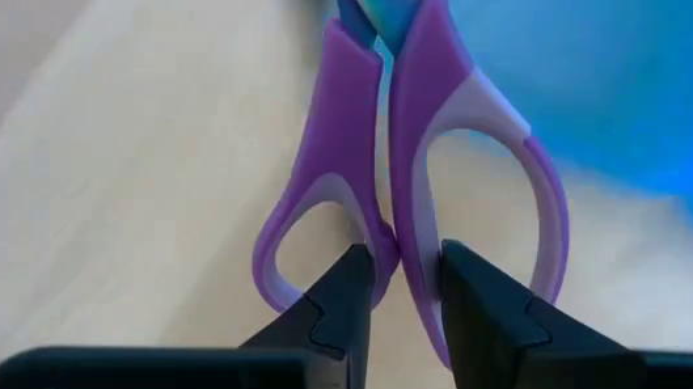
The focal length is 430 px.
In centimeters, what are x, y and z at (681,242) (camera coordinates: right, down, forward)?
(15.1, 2.2, 18.9)

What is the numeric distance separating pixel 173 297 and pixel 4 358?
5.9 centimetres

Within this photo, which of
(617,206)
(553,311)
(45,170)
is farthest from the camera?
(617,206)

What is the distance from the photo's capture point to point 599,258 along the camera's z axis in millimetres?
183

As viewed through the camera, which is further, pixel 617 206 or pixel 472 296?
pixel 617 206

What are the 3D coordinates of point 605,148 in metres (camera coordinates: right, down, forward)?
(0.112, -0.020, 0.182)

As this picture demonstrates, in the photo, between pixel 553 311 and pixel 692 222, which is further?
pixel 692 222

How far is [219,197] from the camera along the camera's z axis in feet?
0.521

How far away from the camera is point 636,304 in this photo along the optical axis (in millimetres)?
186

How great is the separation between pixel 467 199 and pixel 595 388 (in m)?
0.138

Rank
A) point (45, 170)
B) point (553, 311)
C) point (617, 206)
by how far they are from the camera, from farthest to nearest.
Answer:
1. point (617, 206)
2. point (45, 170)
3. point (553, 311)

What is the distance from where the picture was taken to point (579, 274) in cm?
18.2

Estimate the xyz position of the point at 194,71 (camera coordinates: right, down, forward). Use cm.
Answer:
(-5.7, -4.6, 15.8)

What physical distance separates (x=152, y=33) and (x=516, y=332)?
156mm

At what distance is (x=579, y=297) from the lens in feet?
0.596

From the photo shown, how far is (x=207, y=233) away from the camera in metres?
0.158

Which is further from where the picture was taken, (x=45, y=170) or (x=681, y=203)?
(x=681, y=203)

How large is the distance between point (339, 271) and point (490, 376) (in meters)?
0.033

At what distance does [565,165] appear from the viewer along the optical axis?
0.588ft

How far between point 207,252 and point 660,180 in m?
0.195

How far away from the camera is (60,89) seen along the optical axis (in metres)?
0.150

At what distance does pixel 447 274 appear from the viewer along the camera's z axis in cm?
8.5

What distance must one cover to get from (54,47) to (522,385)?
177 mm
